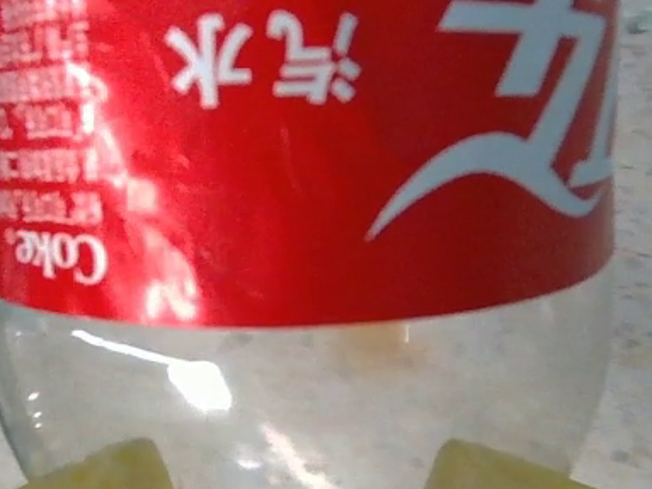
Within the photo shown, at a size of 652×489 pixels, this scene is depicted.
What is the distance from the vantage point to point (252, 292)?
0.183 ft

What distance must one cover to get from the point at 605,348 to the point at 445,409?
0.418ft

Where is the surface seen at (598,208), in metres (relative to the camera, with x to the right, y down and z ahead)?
(0.028, -0.004, 0.071)

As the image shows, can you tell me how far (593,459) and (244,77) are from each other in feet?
0.514

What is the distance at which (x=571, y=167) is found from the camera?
0.066m

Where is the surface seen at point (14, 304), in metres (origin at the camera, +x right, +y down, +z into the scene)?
(-0.031, 0.006, 0.064)

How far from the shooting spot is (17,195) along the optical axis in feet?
0.203

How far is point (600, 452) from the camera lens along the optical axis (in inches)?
6.80

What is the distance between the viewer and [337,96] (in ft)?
0.178

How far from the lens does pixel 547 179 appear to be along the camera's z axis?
0.209 ft

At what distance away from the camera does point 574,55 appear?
0.064 m

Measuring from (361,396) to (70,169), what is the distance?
0.033 m

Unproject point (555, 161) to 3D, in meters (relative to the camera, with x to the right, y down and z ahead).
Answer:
(0.022, -0.008, 0.064)

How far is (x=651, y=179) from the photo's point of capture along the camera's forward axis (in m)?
0.181

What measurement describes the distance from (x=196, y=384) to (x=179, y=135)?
2.2cm

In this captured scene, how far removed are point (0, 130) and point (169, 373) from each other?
0.028 m

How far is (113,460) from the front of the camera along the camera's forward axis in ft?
0.202

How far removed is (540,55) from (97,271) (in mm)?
44
